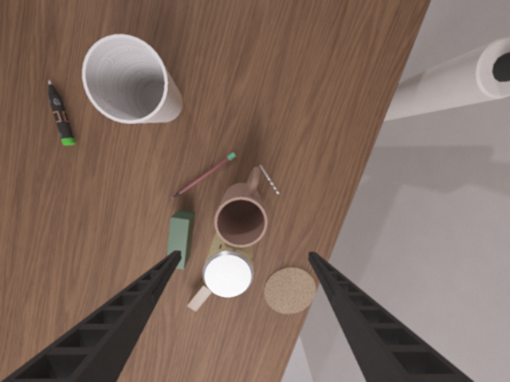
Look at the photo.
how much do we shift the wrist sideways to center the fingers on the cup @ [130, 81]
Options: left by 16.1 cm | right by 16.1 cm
left by 16.1 cm

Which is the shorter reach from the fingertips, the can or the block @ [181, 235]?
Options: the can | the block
the can

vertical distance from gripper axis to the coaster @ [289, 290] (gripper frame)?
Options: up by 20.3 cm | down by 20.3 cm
down by 20.3 cm

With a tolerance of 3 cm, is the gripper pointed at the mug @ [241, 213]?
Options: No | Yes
No

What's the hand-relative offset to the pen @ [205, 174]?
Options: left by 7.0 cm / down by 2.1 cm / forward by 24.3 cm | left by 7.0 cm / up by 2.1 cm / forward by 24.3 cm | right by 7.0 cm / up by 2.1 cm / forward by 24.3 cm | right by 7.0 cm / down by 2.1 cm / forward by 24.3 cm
left by 7.0 cm / up by 2.1 cm / forward by 24.3 cm

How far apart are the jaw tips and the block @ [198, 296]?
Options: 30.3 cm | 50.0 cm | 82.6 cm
30.3 cm

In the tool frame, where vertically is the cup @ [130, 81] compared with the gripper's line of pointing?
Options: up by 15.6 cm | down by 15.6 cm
up by 15.6 cm

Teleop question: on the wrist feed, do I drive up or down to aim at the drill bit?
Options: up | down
up

